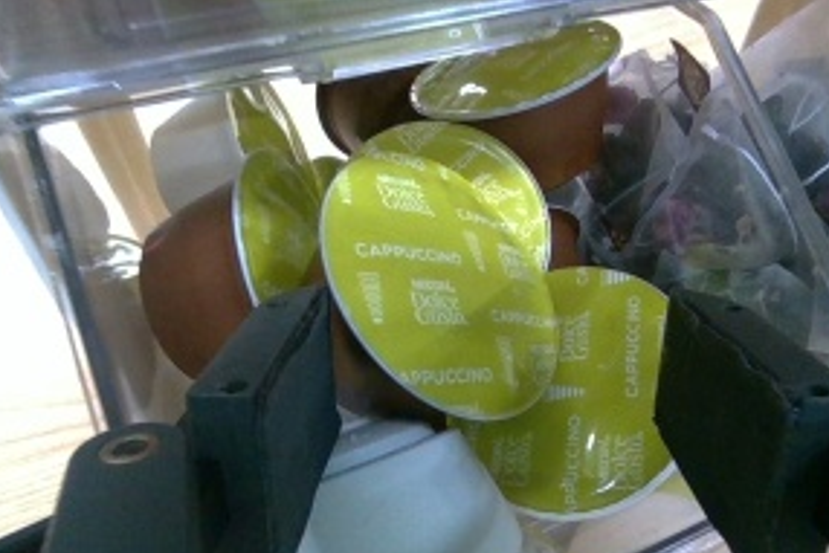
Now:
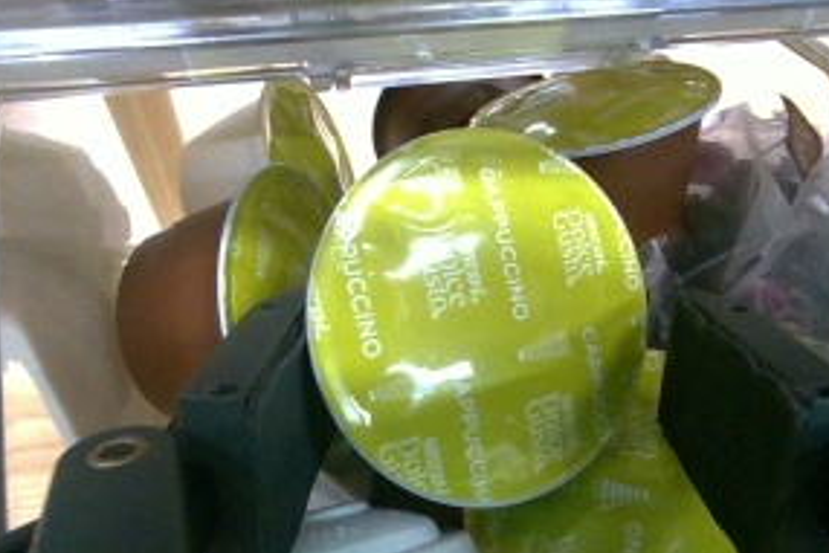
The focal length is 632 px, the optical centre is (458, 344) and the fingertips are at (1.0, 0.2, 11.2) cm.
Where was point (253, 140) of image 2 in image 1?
[221, 125]
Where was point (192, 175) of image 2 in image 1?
[167, 160]
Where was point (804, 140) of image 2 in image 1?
[693, 77]
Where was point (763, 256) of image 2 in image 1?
[670, 180]
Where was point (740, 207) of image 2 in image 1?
[647, 140]
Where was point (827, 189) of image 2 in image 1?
[715, 118]
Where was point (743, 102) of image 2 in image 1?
[640, 49]
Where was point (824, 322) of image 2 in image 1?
[722, 231]
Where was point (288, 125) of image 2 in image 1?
[246, 109]
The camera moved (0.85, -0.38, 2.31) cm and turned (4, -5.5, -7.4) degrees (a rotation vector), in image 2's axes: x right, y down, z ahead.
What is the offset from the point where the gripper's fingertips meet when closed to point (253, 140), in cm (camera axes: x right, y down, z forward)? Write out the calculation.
Same point in image 1: (221, 125)
Lens distortion: small
Corrected for the turn = (221, 125) rotated by (-4, 5.5, 7.4) degrees = (318, 155)
Disparity in x = 318 − 253 = 65 px
Pixels from centre = 318 − 458 = -140 px
Depth = (focal length × move right − pixels from centre × move ahead) ÷ disparity = (632 × 0.85 − (-140) × 2.31) ÷ 65 = (537.2 − (-323.4)) ÷ 65 = 860.6 ÷ 65 = 13.2 cm
Right of the camera = (x − centre x) × depth ÷ focal length = (253 − 458) × 13.2 ÷ 632 = -4.3 cm
Down from the camera = (y − centre y) × depth ÷ focal length = (140 − 344) × 13.2 ÷ 632 = -4.3 cm
From the fingertips = (right, down, depth) − fingertips = (-4.3, -4.3, 13.2) − (1.0, 0.2, 11.2) = (-5.3, -4.5, 2.0) cm
Between the fingers? no
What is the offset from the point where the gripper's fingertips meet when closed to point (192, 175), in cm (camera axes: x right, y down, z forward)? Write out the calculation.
Same point in image 1: (167, 160)
Lens distortion: small
Corrected for the turn = (167, 160) rotated by (-4, 5.5, 7.4) degrees = (264, 183)
Disparity in x = 264 − 192 = 72 px
Pixels from centre = 264 − 458 = -194 px
Depth = (focal length × move right − pixels from centre × move ahead) ÷ disparity = (632 × 0.85 − (-194) × 2.31) ÷ 72 = (537.2 − (-448.14)) ÷ 72 = 985.34 ÷ 72 = 13.7 cm
Right of the camera = (x − centre x) × depth ÷ focal length = (192 − 458) × 13.7 ÷ 632 = -5.8 cm
Down from the camera = (y − centre y) × depth ÷ focal length = (175 − 344) × 13.7 ÷ 632 = -3.7 cm
From the fingertips = (right, down, depth) − fingertips = (-5.8, -3.7, 13.7) − (1.0, 0.2, 11.2) = (-6.8, -3.9, 2.5) cm
Between the fingers? no
